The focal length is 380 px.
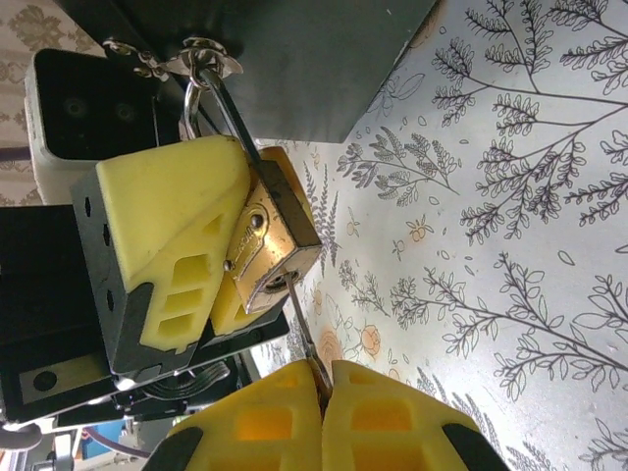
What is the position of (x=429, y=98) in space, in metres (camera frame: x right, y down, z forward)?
(0.049, -0.059, 0.166)

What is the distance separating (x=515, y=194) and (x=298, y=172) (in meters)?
0.209

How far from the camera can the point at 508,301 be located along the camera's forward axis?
0.417 feet

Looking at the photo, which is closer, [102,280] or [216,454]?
[216,454]

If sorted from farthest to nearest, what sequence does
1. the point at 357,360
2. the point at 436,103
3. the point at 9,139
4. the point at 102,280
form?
the point at 9,139, the point at 357,360, the point at 436,103, the point at 102,280

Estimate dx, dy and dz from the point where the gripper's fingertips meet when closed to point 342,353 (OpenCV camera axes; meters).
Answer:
(0.015, 0.038, 0.145)

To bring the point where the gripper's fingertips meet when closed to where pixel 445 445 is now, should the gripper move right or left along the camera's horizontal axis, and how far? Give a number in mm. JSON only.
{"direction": "right", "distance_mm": 19}

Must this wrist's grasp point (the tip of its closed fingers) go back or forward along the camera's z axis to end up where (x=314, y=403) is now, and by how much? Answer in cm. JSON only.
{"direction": "back", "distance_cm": 2.3}

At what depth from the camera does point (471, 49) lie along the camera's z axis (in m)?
0.143

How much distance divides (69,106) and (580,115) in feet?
0.563

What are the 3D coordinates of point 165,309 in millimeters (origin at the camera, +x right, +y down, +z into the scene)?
(-40, 19, 100)

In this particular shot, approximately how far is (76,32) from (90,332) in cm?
69.0

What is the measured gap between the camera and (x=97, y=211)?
0.322 ft

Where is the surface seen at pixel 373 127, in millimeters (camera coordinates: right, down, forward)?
(31, -59, 208)

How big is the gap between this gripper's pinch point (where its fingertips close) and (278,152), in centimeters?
5.7

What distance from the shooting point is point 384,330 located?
19.6cm

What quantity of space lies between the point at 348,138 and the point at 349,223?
0.052m

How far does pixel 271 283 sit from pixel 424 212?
10.0 cm

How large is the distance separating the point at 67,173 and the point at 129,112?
35 millimetres

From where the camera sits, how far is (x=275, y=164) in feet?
0.299

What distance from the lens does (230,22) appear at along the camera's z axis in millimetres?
103

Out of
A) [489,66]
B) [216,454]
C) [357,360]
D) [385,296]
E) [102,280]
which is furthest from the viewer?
[357,360]

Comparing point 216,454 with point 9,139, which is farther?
point 9,139

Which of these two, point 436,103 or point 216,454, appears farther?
point 436,103

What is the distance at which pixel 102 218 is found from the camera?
0.312ft

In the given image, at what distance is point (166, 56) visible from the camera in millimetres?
112

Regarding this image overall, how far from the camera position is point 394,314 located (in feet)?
0.613
